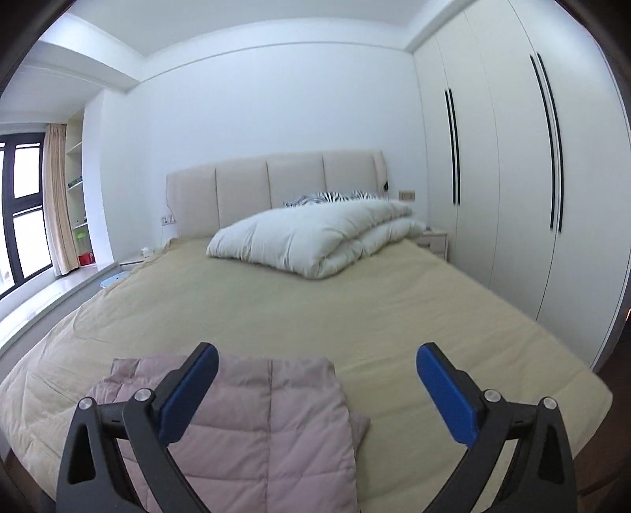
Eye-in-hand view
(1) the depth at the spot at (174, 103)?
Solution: 158cm
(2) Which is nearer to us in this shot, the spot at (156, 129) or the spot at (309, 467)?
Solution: The spot at (309, 467)
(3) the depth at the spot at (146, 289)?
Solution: 92cm
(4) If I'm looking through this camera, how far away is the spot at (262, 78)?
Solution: 163cm
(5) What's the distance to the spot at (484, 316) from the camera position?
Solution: 55cm
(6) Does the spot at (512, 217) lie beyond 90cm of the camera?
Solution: Yep
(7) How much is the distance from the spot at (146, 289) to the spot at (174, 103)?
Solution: 188cm
